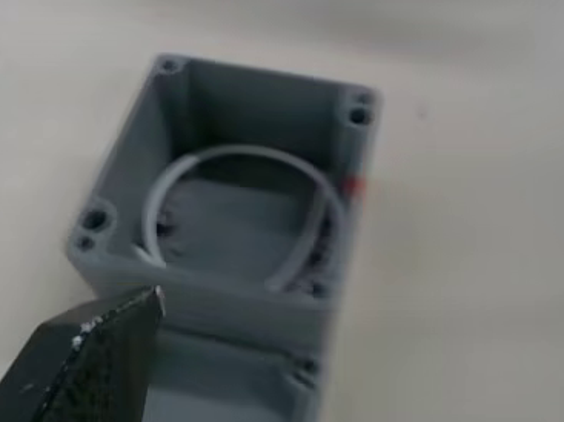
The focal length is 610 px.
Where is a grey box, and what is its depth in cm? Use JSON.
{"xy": [243, 218], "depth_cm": 21.2}
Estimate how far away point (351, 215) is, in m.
0.19
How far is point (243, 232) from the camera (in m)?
0.21
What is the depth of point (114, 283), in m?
0.17
